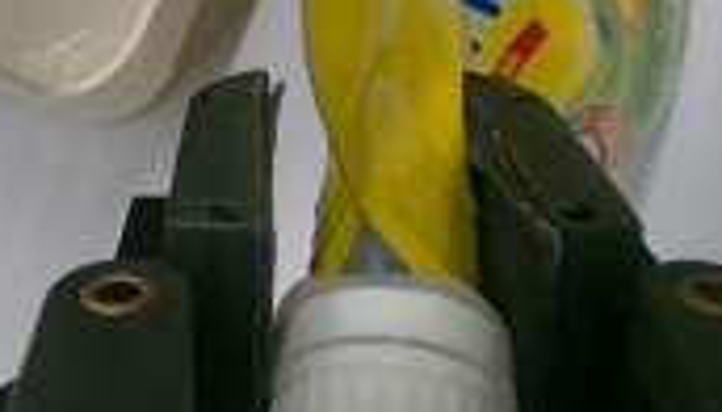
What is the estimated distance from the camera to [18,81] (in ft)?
0.659

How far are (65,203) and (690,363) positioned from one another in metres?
0.223

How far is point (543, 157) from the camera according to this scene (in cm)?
8.9

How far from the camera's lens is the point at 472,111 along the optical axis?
0.318 feet

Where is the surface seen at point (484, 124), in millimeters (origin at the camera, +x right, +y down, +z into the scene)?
(12, -9, 95)

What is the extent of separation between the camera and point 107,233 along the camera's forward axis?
26.0 cm

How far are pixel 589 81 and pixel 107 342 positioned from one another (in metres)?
0.099

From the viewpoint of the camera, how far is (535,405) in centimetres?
8.3

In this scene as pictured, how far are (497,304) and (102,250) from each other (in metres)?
0.192

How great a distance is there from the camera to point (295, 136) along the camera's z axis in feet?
0.862

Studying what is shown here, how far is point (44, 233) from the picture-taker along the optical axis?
0.261 meters

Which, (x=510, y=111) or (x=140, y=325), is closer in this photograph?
(x=140, y=325)

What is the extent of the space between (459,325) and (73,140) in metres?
0.209

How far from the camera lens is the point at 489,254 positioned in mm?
90

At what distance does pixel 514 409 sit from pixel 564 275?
0.042 feet

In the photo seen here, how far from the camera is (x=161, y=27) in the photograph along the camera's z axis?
0.756 feet

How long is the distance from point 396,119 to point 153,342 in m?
0.032

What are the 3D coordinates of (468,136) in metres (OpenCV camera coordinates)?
(0.011, -0.007, 0.094)

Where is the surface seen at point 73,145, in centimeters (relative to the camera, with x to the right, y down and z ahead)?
(-8.6, -1.8, 26.5)
